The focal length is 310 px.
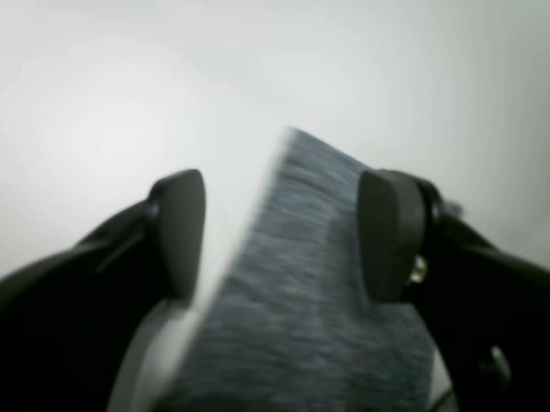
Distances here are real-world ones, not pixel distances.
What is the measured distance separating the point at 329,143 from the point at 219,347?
0.086 metres

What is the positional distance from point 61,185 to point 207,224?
4.4 cm

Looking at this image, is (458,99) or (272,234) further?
(458,99)

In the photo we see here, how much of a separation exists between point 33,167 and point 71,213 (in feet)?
0.053

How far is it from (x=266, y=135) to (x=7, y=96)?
0.078 meters

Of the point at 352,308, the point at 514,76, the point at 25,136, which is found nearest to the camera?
the point at 25,136

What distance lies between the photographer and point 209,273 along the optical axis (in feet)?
0.347

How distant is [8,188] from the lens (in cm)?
8.8

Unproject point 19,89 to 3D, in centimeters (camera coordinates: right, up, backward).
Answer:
(-7.4, 3.4, -9.1)

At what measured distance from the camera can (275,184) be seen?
116mm

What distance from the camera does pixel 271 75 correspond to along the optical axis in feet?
0.390

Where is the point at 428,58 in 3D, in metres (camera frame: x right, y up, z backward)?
(0.074, 0.071, -0.148)

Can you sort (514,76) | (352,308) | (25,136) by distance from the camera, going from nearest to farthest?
(25,136) → (352,308) → (514,76)

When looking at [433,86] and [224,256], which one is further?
[433,86]

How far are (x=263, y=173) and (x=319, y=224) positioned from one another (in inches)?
1.18

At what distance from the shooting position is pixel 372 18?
0.455 feet

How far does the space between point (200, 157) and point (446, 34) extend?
5.52 inches

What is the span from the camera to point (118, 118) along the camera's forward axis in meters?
0.099

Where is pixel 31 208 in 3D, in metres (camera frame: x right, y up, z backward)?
(-0.069, -0.001, -0.089)

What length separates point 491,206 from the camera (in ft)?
0.507

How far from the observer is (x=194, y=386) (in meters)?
0.101

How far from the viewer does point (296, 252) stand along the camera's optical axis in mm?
117

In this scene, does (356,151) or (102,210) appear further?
(356,151)
